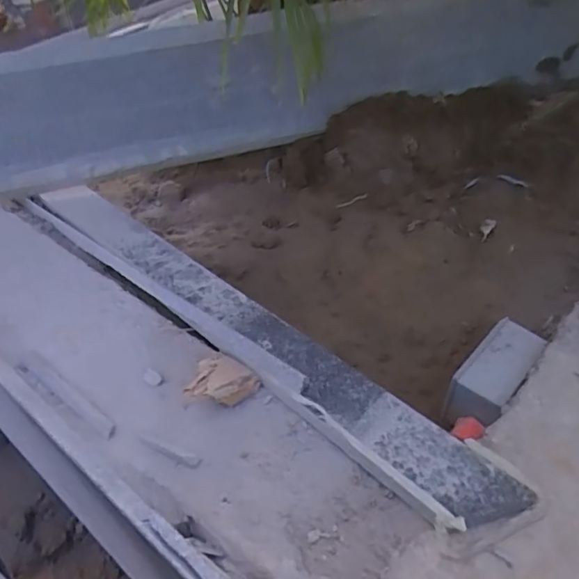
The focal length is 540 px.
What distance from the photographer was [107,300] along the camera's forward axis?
66.2 centimetres

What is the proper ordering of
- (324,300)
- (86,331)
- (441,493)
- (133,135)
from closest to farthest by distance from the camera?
(441,493) < (86,331) < (324,300) < (133,135)

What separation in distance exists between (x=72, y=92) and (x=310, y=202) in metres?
0.407

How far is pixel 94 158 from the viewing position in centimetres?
85.2

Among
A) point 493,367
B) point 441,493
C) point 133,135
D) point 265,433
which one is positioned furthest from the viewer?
point 133,135

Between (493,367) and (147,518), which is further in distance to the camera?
(493,367)

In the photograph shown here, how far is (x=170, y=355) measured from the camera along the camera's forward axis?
0.584 metres

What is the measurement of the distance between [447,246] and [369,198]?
0.505 ft

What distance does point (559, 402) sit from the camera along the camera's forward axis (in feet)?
1.649

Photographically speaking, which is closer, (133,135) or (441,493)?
(441,493)

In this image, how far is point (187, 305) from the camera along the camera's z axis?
620 mm

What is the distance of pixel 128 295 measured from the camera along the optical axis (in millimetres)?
664

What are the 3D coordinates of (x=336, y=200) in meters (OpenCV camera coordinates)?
(0.077, -0.146, 0.884)

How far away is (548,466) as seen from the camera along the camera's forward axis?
1.496ft

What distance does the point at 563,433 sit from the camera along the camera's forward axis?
1.568 feet

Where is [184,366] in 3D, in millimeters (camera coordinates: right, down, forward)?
(-109, 80, 564)

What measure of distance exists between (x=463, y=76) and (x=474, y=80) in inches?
1.04

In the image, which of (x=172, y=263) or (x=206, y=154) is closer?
(x=172, y=263)

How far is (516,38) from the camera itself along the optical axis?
97.5cm

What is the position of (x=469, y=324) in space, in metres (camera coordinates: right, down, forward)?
(0.228, 0.044, 0.685)

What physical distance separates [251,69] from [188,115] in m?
0.129

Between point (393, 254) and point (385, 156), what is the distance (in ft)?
0.661

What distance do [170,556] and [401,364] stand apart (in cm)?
37.4
